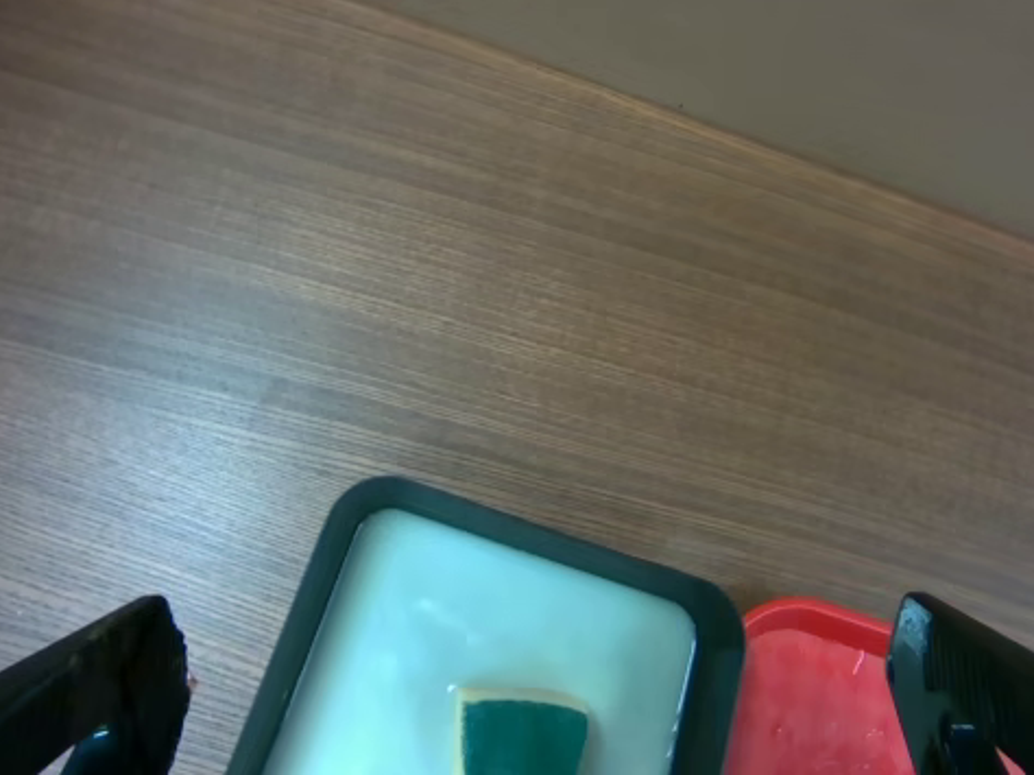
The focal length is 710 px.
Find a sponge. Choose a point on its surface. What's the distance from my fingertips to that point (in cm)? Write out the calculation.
Where the fingertips would meet: at (531, 634), depth ≈ 9.5 cm
Sponge: at (524, 728), depth ≈ 28.9 cm
Ahead = object depth − fingertip depth = 28.9 − 9.5 = 19.4 cm
Right of the fingertips ≈ -0.5 cm
Down from the fingertips ≈ 10.7 cm
Total distance = √(ahead² + right² + down²) = √(19.4² + (-0.5)² + 10.7²) = 22.2 cm
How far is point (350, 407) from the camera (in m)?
0.357
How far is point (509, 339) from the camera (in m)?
0.381
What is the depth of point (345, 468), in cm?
34.7
